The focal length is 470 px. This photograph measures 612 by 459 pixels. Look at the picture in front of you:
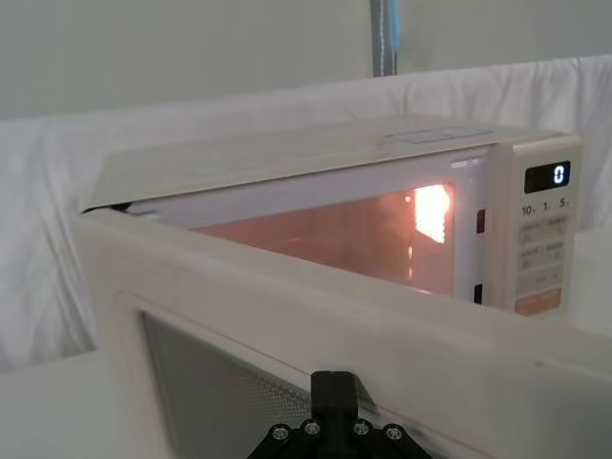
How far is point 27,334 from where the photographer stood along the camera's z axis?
2.122ft

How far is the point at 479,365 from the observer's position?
149mm

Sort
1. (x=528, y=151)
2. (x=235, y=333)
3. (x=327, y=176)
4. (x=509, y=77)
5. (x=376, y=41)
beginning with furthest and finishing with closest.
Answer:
(x=376, y=41) > (x=509, y=77) > (x=528, y=151) > (x=327, y=176) > (x=235, y=333)

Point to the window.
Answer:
[232,401]

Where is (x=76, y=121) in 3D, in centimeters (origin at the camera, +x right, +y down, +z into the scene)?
(-30.4, -14.4, 60.7)

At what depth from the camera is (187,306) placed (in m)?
0.23

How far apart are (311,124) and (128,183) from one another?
0.37 meters

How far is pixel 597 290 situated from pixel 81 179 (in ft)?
2.36

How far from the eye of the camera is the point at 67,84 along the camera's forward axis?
80.5 cm

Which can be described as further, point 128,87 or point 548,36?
point 548,36

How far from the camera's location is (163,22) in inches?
32.50

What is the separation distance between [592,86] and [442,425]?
907 mm

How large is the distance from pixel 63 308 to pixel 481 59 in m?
0.96

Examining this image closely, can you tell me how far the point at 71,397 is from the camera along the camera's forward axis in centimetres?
53.7

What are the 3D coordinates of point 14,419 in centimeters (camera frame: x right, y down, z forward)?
(-32.1, 21.0, 51.0)

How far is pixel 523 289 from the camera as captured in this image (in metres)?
0.45

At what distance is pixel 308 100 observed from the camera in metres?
0.69

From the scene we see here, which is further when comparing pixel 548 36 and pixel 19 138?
pixel 548 36
